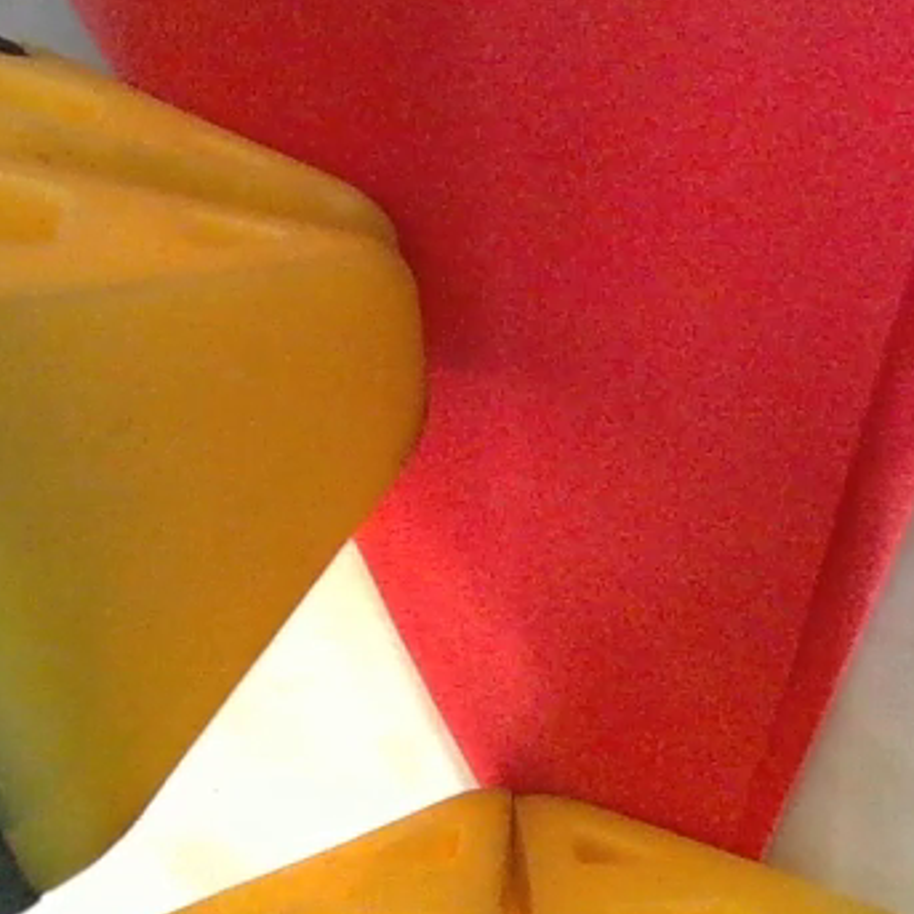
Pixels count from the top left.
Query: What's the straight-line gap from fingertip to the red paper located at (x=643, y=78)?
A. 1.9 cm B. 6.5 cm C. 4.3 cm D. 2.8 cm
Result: B
